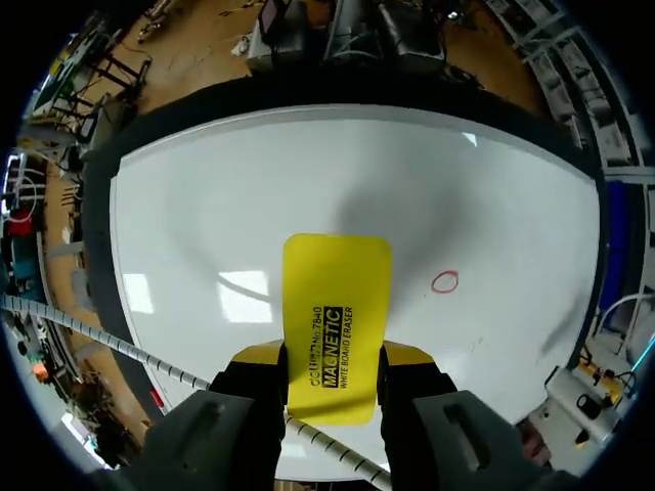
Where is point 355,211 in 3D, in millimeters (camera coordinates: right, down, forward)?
(18, -32, 172)

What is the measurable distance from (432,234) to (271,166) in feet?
0.493

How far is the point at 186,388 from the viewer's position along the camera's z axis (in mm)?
194

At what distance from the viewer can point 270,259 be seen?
175 mm

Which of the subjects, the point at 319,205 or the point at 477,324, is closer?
the point at 319,205

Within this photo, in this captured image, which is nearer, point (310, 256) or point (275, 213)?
point (310, 256)

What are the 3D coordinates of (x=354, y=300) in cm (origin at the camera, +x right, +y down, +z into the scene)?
(0.9, 2.1, 8.8)

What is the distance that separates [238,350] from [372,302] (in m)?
0.168

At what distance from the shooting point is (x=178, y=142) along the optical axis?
157mm

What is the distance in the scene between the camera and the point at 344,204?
0.171 m

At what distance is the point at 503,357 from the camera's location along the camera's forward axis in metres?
0.203

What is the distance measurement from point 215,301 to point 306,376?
0.136 m

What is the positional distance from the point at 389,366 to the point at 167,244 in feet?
0.714

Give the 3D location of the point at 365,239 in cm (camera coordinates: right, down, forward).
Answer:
(1.4, -0.4, 8.9)

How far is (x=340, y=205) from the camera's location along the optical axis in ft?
0.562

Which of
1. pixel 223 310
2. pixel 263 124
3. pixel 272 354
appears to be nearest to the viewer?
pixel 272 354

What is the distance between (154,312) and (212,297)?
0.321ft

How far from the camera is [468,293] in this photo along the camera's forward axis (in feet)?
0.609

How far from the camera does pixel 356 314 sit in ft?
0.288

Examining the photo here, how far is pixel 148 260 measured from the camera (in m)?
0.171

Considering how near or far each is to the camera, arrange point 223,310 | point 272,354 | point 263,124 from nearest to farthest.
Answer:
point 272,354 < point 263,124 < point 223,310

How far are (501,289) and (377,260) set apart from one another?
0.204 metres

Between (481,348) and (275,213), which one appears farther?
(481,348)
